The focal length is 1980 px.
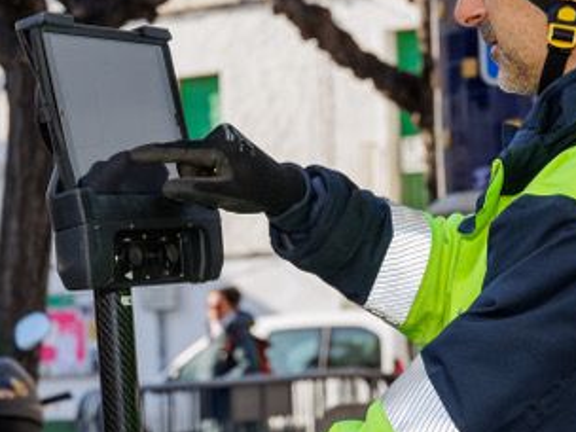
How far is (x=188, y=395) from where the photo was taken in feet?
32.6

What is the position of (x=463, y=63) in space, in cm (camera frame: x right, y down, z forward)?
(85, -74, 954)

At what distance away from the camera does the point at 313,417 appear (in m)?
9.93

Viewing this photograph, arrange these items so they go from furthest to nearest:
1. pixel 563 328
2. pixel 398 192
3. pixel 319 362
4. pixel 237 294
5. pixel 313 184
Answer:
pixel 398 192 → pixel 319 362 → pixel 237 294 → pixel 313 184 → pixel 563 328

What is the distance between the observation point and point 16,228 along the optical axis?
11702 millimetres

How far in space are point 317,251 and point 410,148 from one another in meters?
24.8

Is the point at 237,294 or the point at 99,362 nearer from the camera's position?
the point at 99,362

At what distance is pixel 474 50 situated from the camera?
370 inches

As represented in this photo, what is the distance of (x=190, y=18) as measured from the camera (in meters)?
30.2

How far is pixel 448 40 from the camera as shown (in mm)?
9590

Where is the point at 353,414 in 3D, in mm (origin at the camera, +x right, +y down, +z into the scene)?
(297, 900, 9001)

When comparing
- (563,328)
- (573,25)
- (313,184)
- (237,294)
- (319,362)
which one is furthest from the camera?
(319,362)

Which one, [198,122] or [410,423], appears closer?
[410,423]

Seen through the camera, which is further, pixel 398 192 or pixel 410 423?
pixel 398 192

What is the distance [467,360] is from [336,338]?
16.2 metres

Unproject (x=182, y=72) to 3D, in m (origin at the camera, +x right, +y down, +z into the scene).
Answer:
(-1.61, -2.19, 30.29)

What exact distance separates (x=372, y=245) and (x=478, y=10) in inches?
20.1

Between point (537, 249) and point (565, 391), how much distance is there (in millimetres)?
153

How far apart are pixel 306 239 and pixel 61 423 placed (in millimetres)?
23109

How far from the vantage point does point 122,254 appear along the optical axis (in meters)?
2.56

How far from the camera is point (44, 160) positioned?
11.7m

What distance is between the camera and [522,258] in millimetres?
2105

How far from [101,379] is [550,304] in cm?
71
